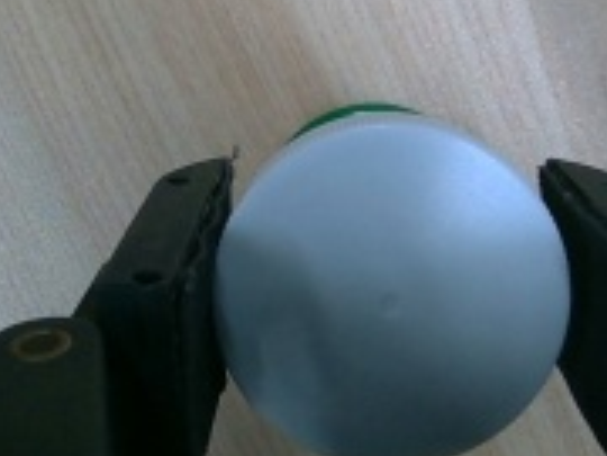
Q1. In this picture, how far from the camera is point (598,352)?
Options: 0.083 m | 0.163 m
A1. 0.083 m

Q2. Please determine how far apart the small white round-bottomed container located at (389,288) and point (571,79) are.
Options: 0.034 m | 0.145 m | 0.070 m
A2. 0.070 m

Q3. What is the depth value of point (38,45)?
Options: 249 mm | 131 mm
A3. 131 mm

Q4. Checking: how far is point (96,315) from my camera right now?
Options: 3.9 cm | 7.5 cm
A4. 7.5 cm

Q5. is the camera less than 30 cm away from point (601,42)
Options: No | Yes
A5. Yes

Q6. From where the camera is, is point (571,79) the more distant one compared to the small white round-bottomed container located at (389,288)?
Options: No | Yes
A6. Yes

